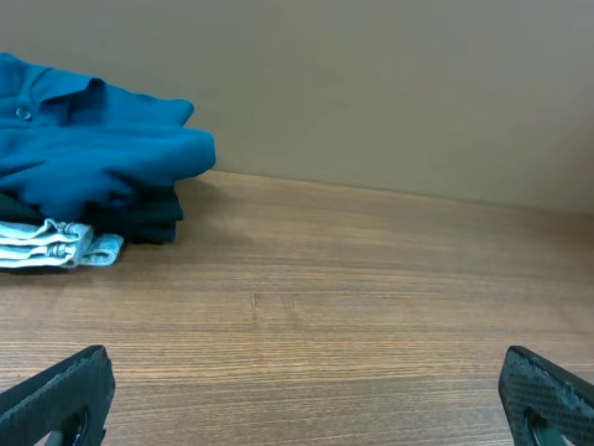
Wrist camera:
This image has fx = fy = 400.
> Along the viewing direction, how far away is the point at (374, 130), in cm? Just the number.
62.7
> Along the viewing direction, how far away is the point at (343, 148), in cm? Just the number.
63.6
> Along the viewing direction, how far away is the point at (566, 257), in cm? Just the number.
61.7
> Along the viewing direction, how far away is the point at (63, 97), in cm? Just the number.
39.8
> Along the viewing direction, how far away is the point at (35, 145), in cm? Just the number.
35.4
> Along the viewing direction, how far away is the point at (175, 291), in cm? Just the number.
37.0
